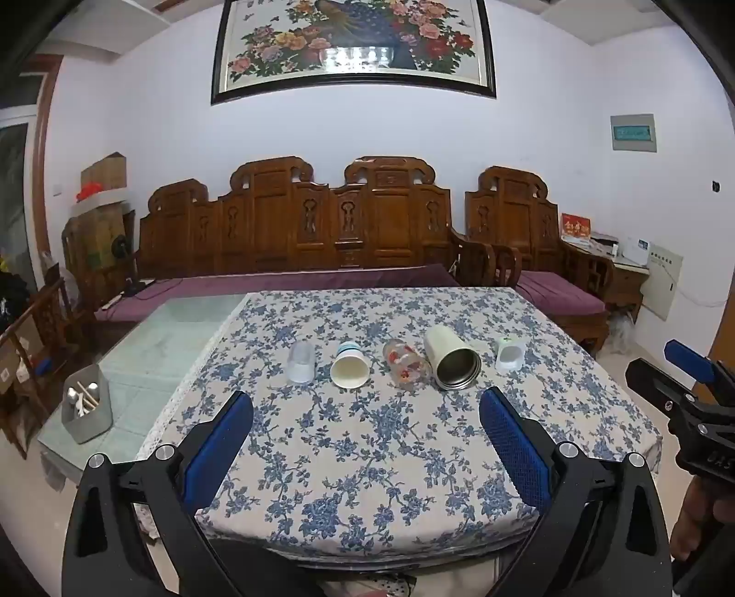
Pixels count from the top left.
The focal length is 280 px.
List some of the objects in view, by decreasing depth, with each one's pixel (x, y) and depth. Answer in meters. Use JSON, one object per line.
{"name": "wooden sofa", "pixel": [389, 223], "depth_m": 1.556}
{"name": "wooden sofa", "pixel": [510, 211], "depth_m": 1.536}
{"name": "clear plastic cup", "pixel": [408, 368], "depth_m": 0.539}
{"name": "white paper cup", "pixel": [455, 365], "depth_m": 0.534}
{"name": "clear plastic cup", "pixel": [299, 368], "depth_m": 0.521}
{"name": "white paper cup", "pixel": [350, 368], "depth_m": 0.511}
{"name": "blue floral tablecloth", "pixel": [338, 465], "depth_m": 0.361}

